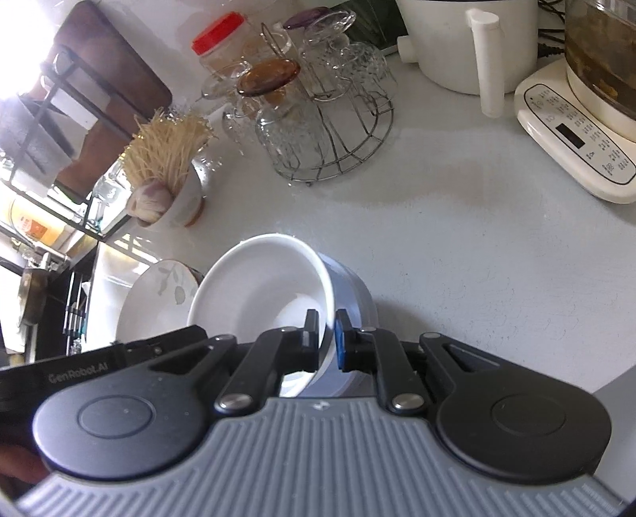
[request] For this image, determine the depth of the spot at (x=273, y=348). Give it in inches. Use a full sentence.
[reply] The range from the camera to the spot at (x=273, y=348) is 3.2 in.
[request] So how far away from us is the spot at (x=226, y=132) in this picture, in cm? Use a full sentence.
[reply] The distance from the camera to the spot at (x=226, y=132) is 31.1 cm.
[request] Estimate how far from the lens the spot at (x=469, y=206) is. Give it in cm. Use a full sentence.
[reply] Measured from the camera, the spot at (x=469, y=206) is 23.5 cm away.
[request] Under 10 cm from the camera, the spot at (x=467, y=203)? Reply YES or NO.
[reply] NO.
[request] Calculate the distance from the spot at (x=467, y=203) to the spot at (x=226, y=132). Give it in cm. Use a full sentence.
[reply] From the spot at (x=467, y=203) to the spot at (x=226, y=132) it is 26.9 cm.
